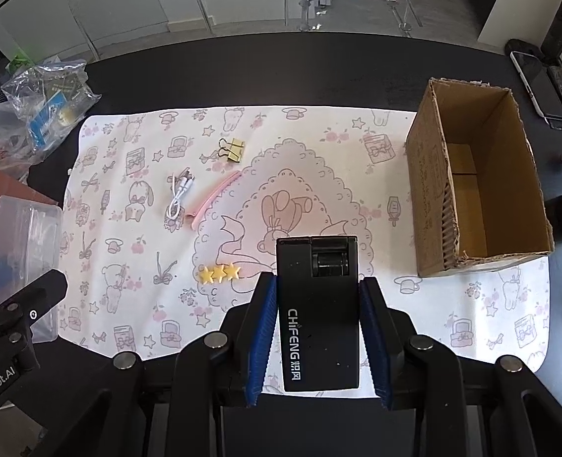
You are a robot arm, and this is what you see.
nearer to lens (the point at (161,394) / the point at (162,0)):
the point at (161,394)
the point at (129,400) ↔ the point at (135,321) distance:
366 mm
distance from the point at (162,0) to the point at (161,275):
1580 mm
distance between the point at (467,350) and the point at (500,377):
331 mm
depth to the point at (129,400):
59 mm
